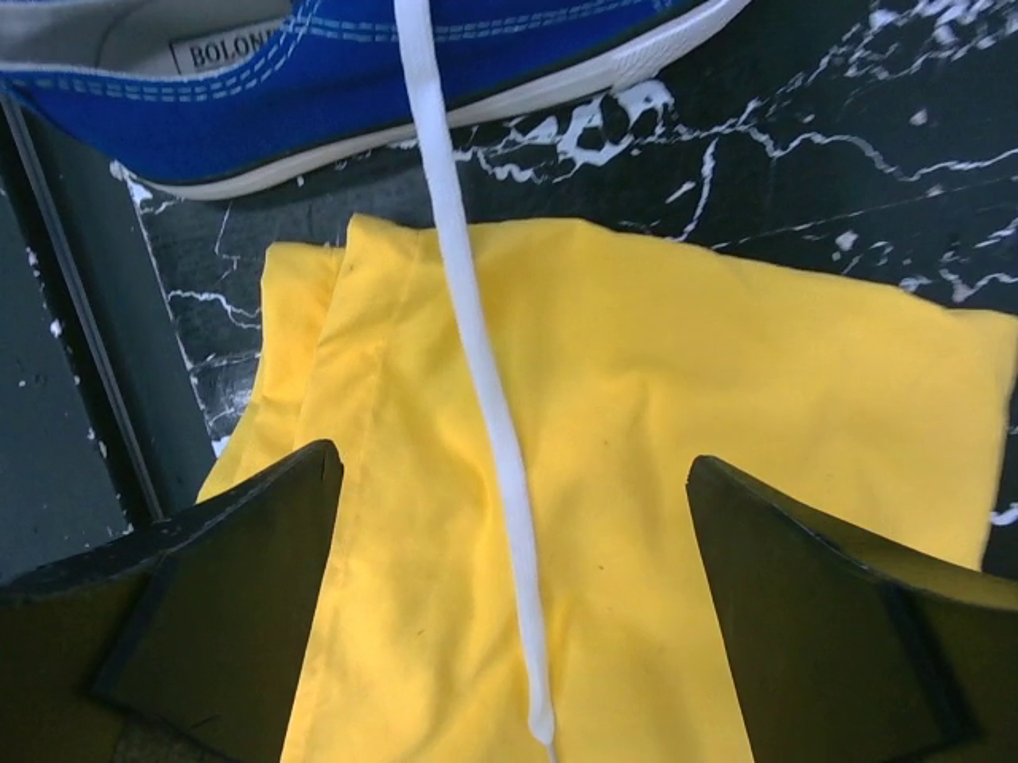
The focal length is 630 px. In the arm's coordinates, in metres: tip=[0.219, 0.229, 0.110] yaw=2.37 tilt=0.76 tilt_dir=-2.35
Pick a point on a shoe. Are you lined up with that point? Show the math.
Shoe: at (220, 99)
Spot straight below the gripper: (508, 426)
Gap right in the image: about -0.079 m
Gap up in the image: about 0.097 m
Image right, in the arm's axes = (cos(yaw), sin(yaw)) = (cos(2.37), sin(2.37)) = (-0.717, 0.697)
Image up, in the arm's axes = (-sin(yaw), cos(yaw)) = (-0.697, -0.717)
Move = gap right * image right + gap up * image up = -0.079 * (-0.717, 0.697) + 0.097 * (-0.697, -0.717) = (-0.011, -0.125) m
Target = tip + move = (0.219, 0.229) + (-0.011, -0.125) = (0.208, 0.104) m
Length of the move = sqrt((-0.011)^2 + (-0.125)^2) = 0.125 m
Lined up (within 0.02 m)? 0.125 >= 0.02, so no
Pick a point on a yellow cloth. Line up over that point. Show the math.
Yellow cloth: at (652, 353)
Spot straight below the gripper: (508, 426)
Gap right in the image: about 0.049 m
Gap up in the image: about 0.023 m
Image right, in the arm's axes = (cos(yaw), sin(yaw)) = (cos(2.37), sin(2.37)) = (-0.717, 0.697)
Image up, in the arm's axes = (-sin(yaw), cos(yaw)) = (-0.697, -0.717)
Move = gap right * image right + gap up * image up = 0.049 * (-0.717, 0.697) + 0.023 * (-0.697, -0.717) = (-0.051, 0.018) m
Target = tip + move = (0.219, 0.229) + (-0.051, 0.018) = (0.168, 0.247) m
Length of the move = sqrt((-0.051)^2 + 0.018^2) = 0.054 m
Lined up before moving (within 0.02 m)? 0.054 >= 0.02, so no
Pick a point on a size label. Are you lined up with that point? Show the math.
Size label: at (213, 51)
Spot straight below the gripper: (508, 426)
Gap right in the image: about -0.096 m
Gap up in the image: about 0.124 m
Image right, in the arm's axes = (cos(yaw), sin(yaw)) = (cos(2.37), sin(2.37)) = (-0.717, 0.697)
Image up, in the arm's axes = (-sin(yaw), cos(yaw)) = (-0.697, -0.717)
Move = gap right * image right + gap up * image up = -0.096 * (-0.717, 0.697) + 0.124 * (-0.697, -0.717) = (-0.018, -0.156) m
Target = tip + move = (0.219, 0.229) + (-0.018, -0.156) = (0.201, 0.073) m
Length of the move = sqrt((-0.018)^2 + (-0.156)^2) = 0.157 m
Lined up (within 0.02 m)? 0.157 >= 0.02, so no
